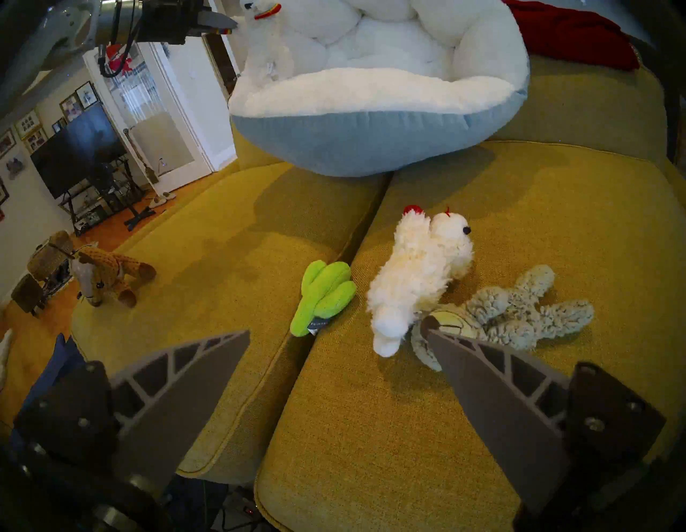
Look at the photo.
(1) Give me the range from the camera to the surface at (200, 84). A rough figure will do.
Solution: 290 centimeters
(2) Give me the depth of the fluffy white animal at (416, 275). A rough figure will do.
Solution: 22 centimeters
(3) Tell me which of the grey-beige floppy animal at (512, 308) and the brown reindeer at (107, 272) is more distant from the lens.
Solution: The brown reindeer
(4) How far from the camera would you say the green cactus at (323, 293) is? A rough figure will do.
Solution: 31 centimeters
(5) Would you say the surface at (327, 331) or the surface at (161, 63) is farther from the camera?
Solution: The surface at (161, 63)
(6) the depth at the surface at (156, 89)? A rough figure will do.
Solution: 251 centimeters
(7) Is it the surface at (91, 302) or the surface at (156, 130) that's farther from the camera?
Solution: The surface at (156, 130)
